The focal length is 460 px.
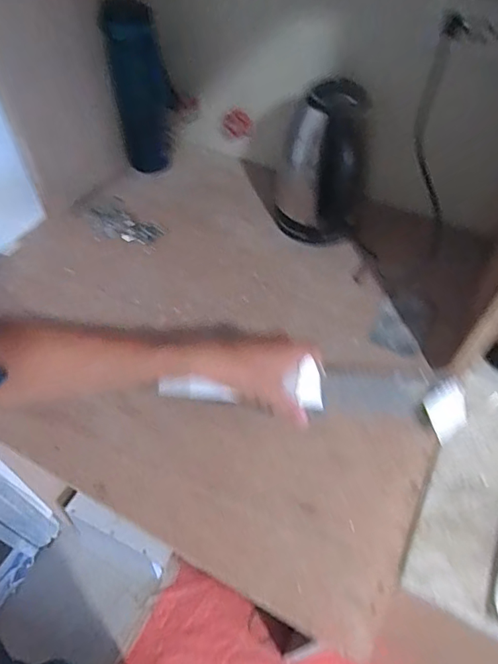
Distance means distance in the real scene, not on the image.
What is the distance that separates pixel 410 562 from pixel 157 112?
0.81 meters

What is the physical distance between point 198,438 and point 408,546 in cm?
26.1

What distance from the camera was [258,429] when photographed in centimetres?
55.1

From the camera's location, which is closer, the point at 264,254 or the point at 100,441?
the point at 100,441

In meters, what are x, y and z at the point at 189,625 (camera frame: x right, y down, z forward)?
(-0.156, 0.762, 1.207)

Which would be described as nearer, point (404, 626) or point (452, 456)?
point (452, 456)

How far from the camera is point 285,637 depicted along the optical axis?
3.912 ft

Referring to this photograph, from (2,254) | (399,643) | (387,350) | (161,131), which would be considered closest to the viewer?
(387,350)

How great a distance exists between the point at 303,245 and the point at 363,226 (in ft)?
0.33

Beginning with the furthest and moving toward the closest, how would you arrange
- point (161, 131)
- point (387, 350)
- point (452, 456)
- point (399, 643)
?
point (399, 643) > point (161, 131) > point (387, 350) > point (452, 456)

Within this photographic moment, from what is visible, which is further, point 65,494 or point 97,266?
point 65,494

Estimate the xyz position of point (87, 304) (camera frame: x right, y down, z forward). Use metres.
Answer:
(-0.241, -0.041, 0.696)

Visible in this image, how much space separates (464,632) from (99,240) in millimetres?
1162

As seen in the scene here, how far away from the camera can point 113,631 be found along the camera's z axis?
119.4cm

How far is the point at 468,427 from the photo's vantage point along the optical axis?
0.59 metres

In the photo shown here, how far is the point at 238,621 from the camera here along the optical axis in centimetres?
121.4

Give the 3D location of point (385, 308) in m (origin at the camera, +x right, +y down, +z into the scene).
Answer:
(0.208, -0.036, 0.707)

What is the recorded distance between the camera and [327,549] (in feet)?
1.62

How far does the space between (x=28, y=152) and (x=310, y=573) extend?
72.2cm

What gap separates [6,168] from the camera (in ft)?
2.34

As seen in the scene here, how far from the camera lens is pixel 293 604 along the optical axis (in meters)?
0.47

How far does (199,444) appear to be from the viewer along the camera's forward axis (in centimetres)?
55.3

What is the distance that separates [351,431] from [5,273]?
567 mm
